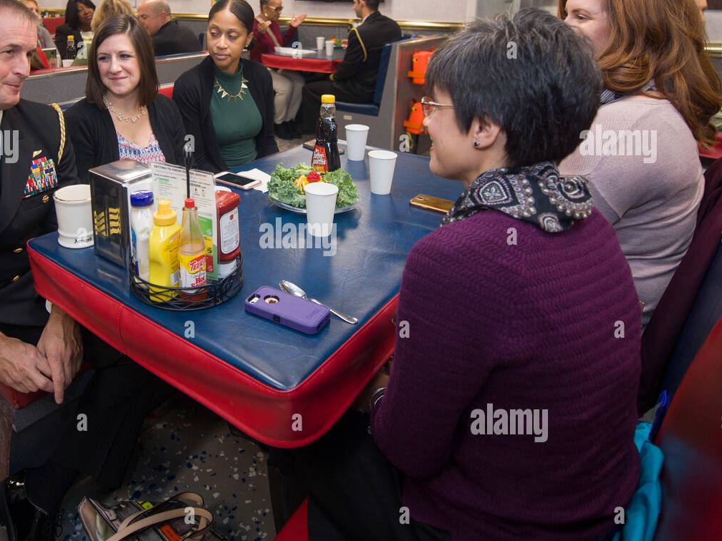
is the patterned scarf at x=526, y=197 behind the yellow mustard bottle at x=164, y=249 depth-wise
No.
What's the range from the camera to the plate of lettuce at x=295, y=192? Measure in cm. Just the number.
159.7
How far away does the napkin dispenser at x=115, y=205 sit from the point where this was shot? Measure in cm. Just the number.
127.6
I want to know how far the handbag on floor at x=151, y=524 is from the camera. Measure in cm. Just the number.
140.8
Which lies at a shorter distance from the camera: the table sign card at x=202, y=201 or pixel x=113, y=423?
table sign card at x=202, y=201
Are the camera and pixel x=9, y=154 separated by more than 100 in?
No.
